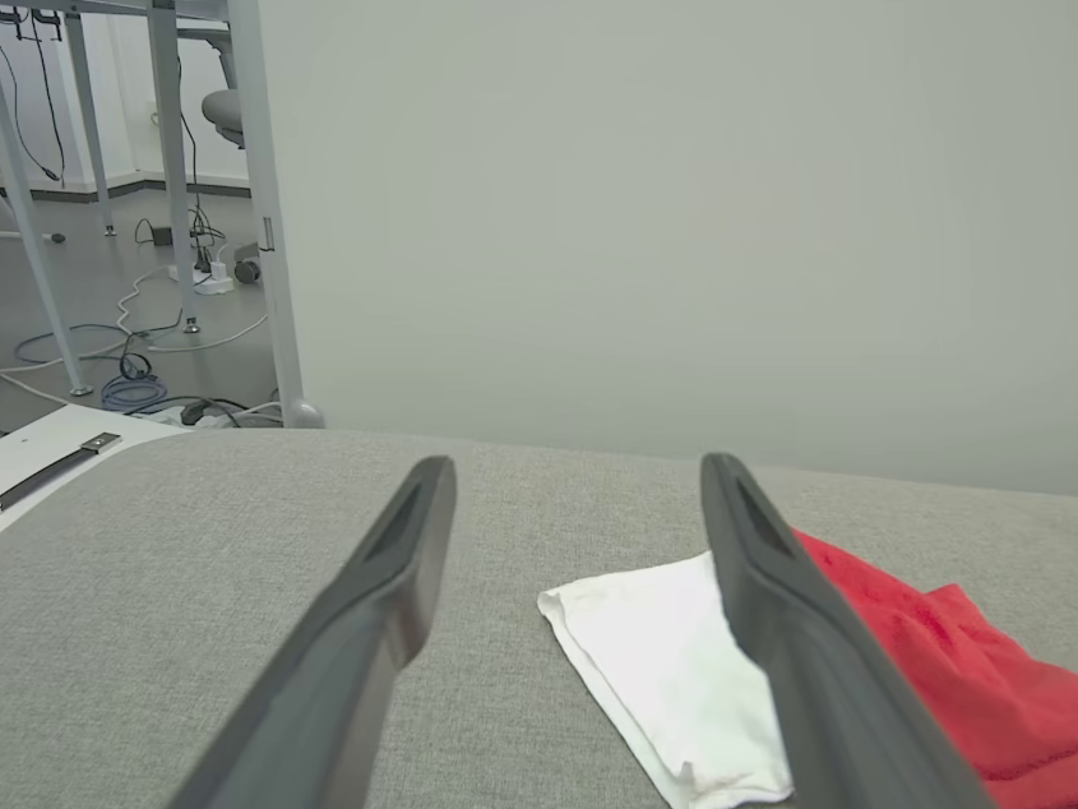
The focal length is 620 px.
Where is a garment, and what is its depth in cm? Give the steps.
Location: (675, 682)
Edge pixels: (620, 573), (728, 808)
Span in pixels = √((728 − 620)² + (808 − 573)²) = 259 px
Real span ≈ 12.2 cm
Depth = focal length × real span / span in pixels = 620 × 12.2 / 259 = 29.2 cm
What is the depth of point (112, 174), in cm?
242.0
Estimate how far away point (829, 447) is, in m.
0.702
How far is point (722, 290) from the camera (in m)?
0.623
